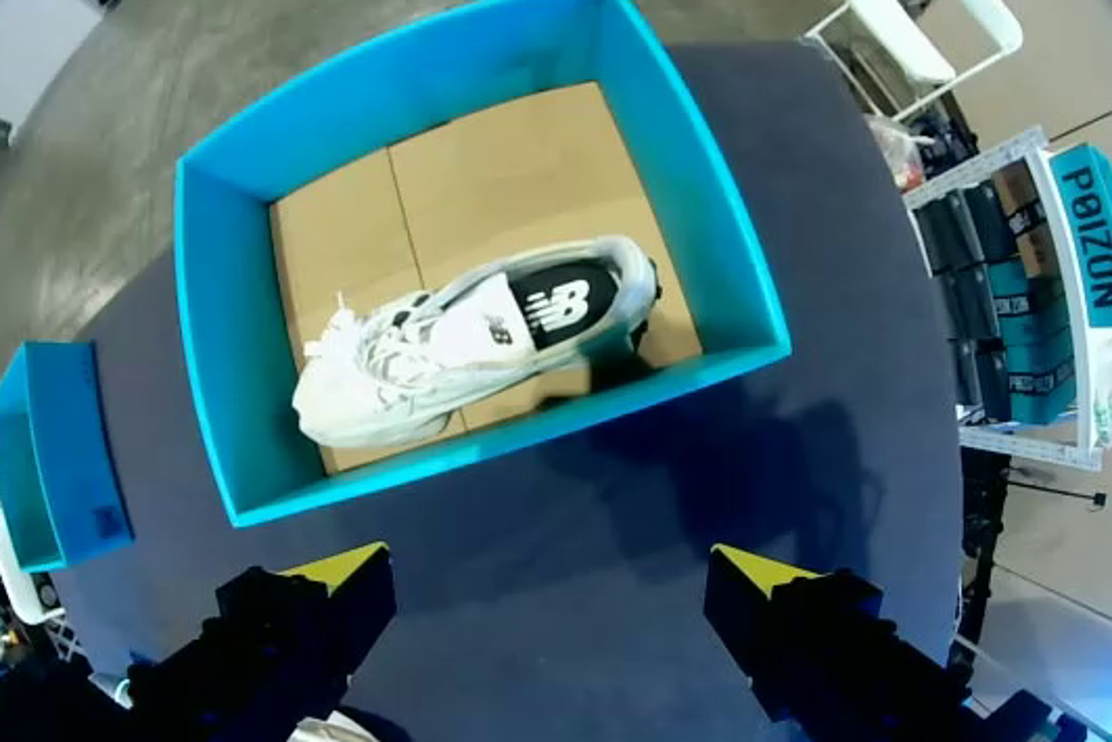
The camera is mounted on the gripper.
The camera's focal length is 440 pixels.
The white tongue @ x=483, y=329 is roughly 1.8 inches across.
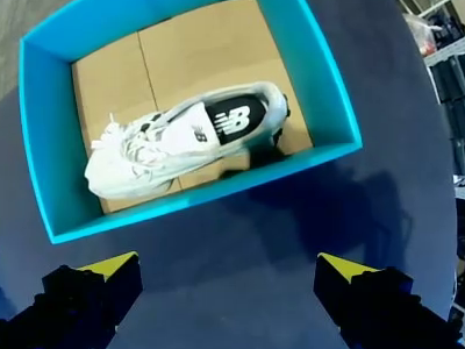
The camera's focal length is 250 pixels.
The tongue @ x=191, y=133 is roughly 1.8 inches across.
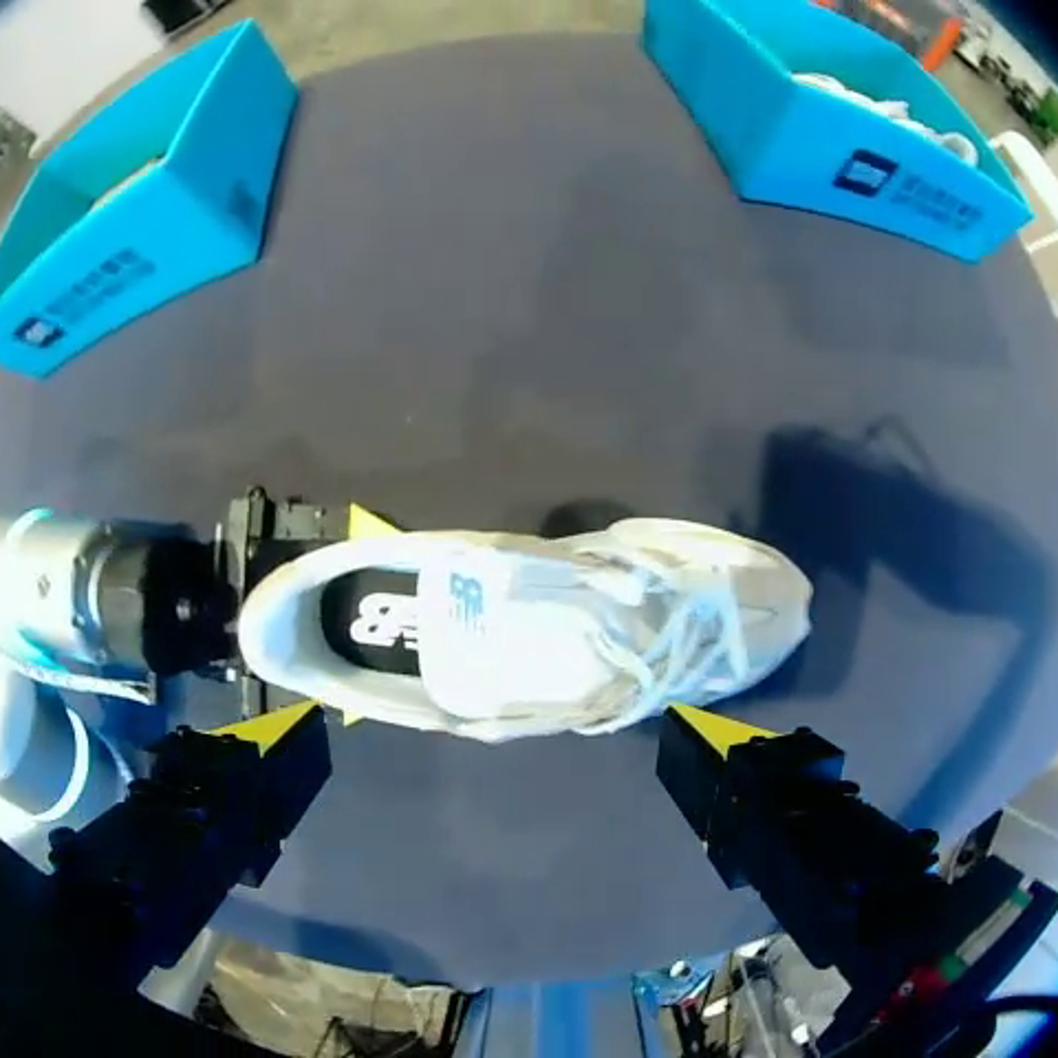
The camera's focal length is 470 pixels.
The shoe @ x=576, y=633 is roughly 3.0 inches across.
